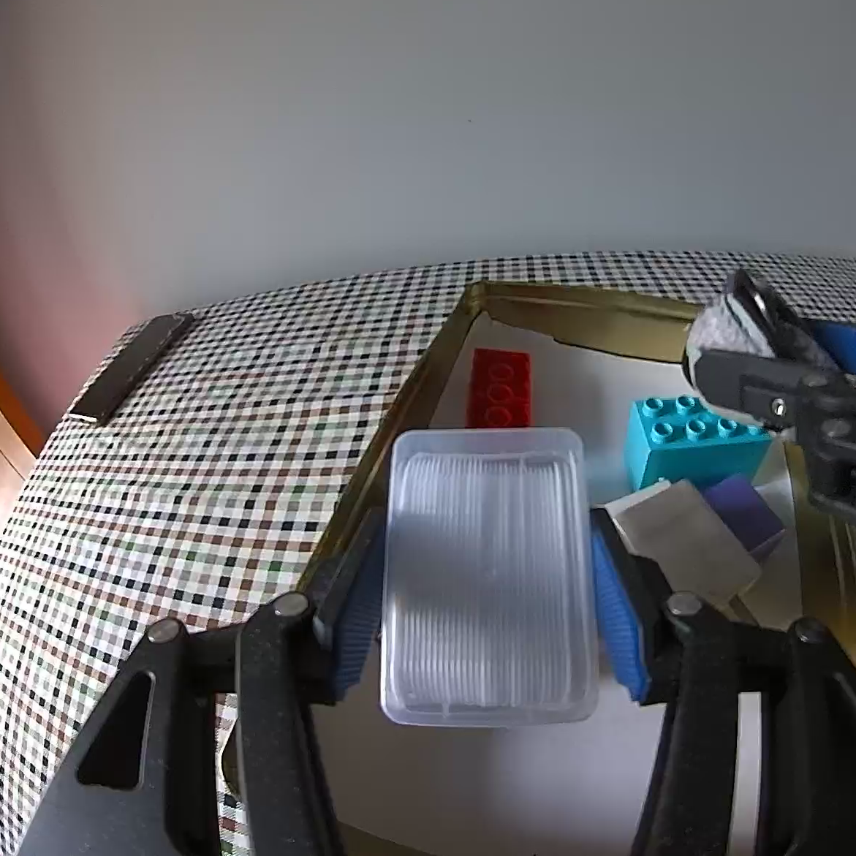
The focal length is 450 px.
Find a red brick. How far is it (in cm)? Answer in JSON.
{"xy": [498, 389], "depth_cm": 22.2}
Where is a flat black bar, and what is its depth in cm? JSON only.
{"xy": [131, 367], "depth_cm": 32.0}
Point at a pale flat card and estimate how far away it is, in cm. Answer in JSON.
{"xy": [683, 550], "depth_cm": 12.8}
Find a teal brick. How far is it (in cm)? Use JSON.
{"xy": [694, 440], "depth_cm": 17.2}
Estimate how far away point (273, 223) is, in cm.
38.5
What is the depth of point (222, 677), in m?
0.062
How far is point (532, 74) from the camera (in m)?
0.309
